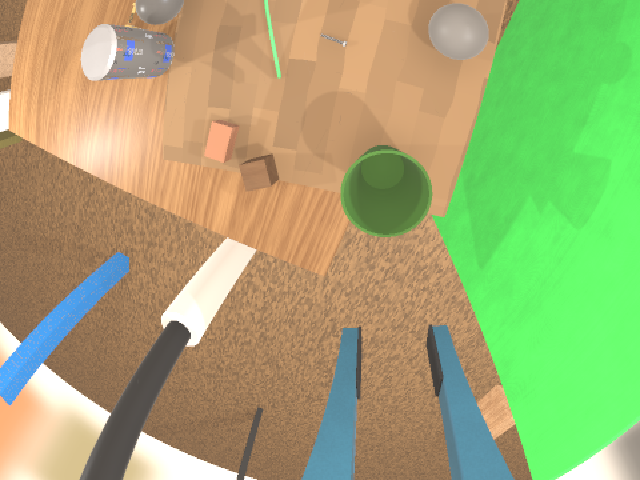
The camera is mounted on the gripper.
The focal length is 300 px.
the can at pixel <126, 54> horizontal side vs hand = left
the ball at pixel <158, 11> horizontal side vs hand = left
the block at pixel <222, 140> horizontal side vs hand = left
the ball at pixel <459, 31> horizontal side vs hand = right
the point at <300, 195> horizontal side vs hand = left
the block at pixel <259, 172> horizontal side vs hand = left
